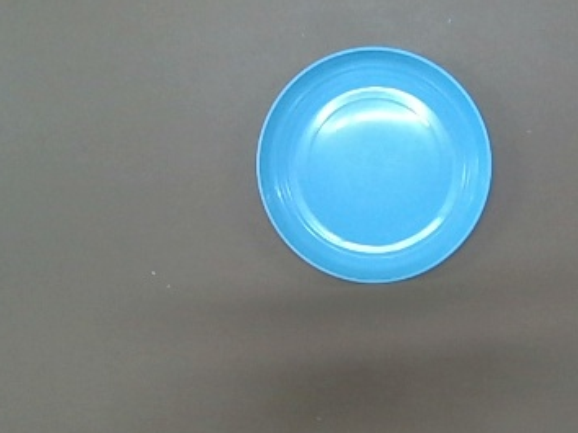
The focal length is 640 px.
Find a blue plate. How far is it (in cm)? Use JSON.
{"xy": [373, 159], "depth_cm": 54.8}
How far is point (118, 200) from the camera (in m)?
0.562
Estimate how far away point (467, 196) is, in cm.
54.4
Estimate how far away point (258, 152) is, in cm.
52.7
